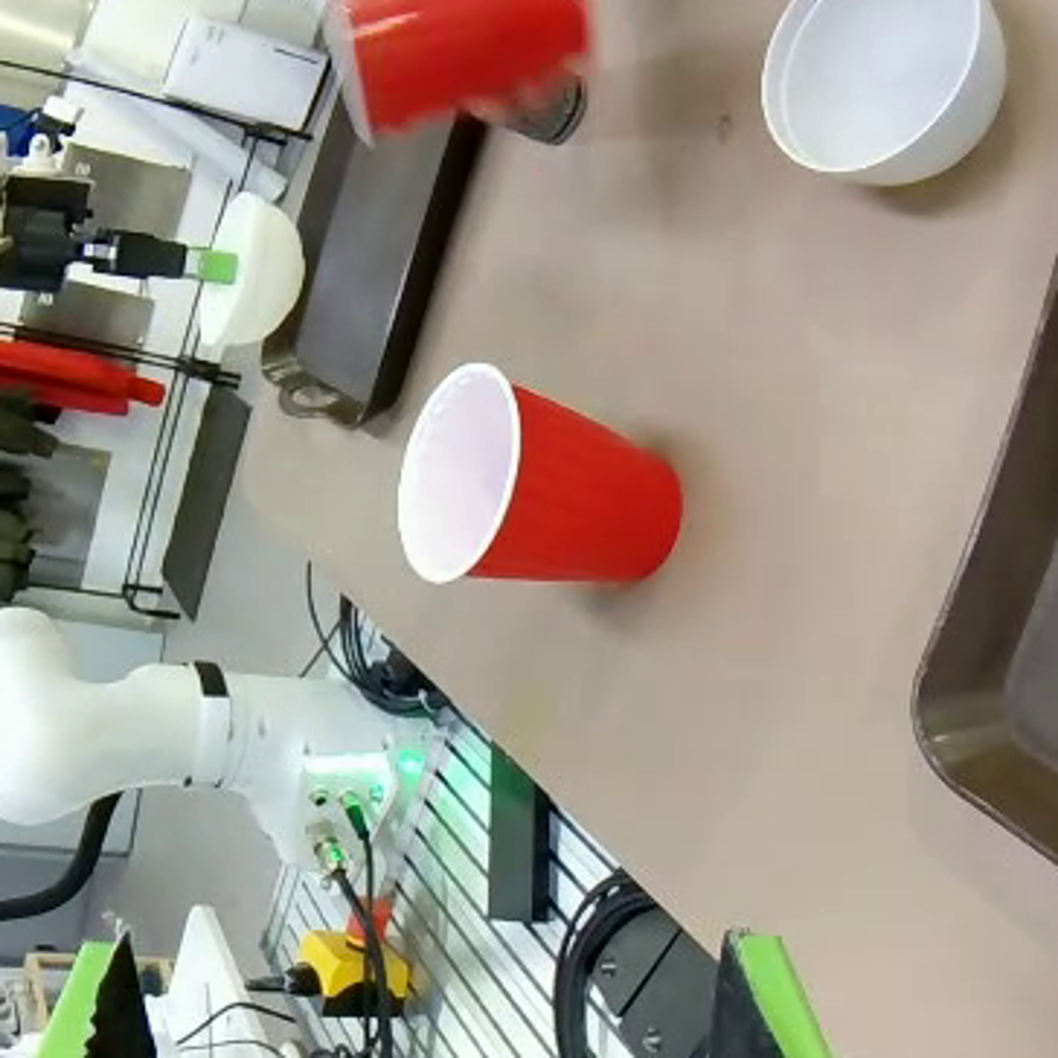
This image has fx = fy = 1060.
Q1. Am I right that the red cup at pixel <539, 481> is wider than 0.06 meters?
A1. yes

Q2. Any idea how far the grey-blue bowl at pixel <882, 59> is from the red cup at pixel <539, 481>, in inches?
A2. 9.5 inches

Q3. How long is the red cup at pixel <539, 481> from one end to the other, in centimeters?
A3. 13.0 centimeters

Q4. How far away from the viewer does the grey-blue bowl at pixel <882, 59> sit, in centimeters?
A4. 37.1 centimeters

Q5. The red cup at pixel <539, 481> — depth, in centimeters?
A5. 42.4 centimeters

